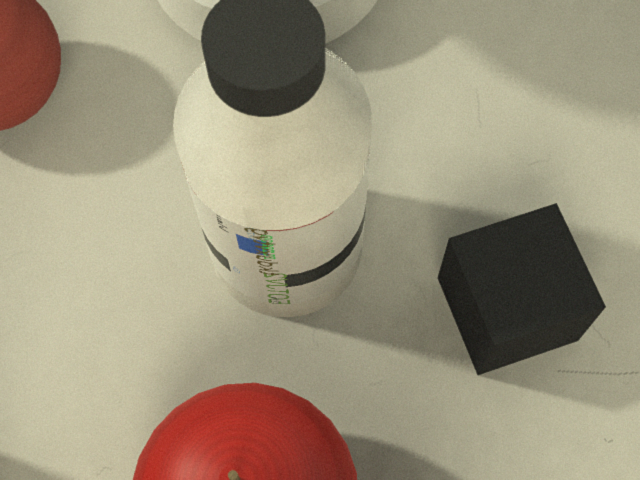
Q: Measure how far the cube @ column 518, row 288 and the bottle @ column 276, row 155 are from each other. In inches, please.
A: ~4.1 inches
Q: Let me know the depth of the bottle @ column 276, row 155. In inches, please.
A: It's about 10.1 inches away.
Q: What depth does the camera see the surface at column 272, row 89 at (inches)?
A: It's roughly 9.2 inches from the lens.
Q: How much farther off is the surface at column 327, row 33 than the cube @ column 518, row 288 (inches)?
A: The surface at column 327, row 33 is 2.7 inches farther back.
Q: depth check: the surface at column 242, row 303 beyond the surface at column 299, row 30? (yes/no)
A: Yes.
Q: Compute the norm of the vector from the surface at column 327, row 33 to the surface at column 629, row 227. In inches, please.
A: About 5.4 inches.
